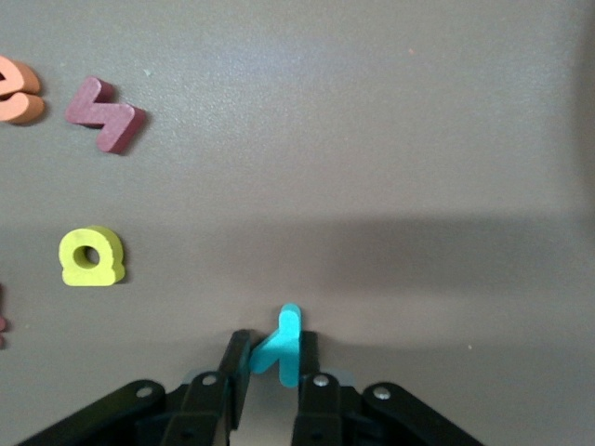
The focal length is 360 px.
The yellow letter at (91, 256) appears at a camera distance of 15.9 cm.
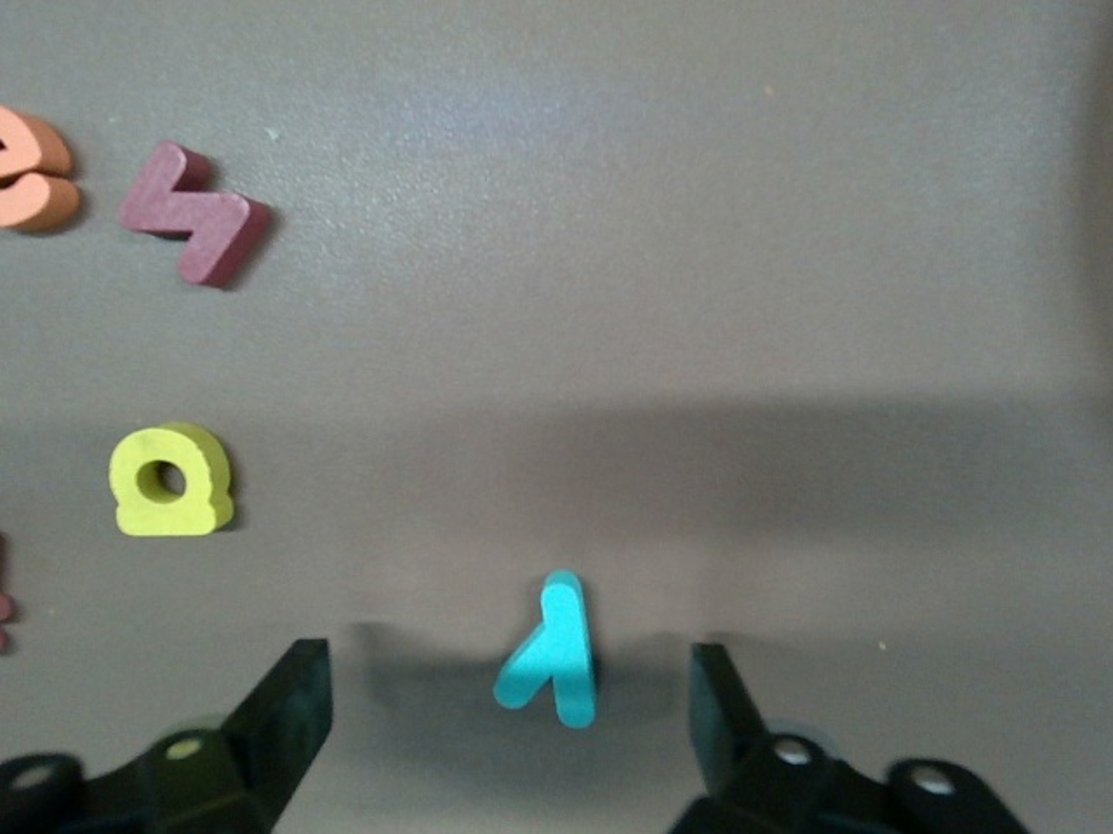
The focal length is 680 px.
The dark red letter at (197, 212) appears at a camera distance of 14.0 cm.
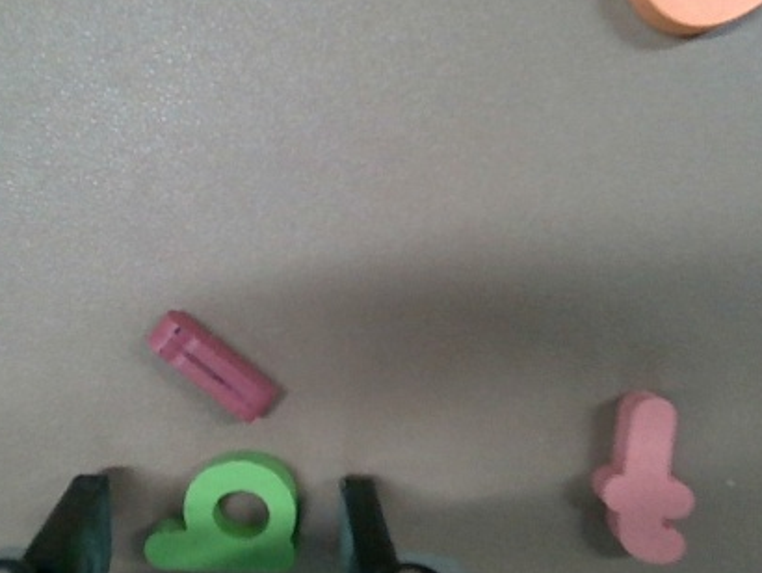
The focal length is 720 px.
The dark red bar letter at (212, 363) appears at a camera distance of 14.9 cm.
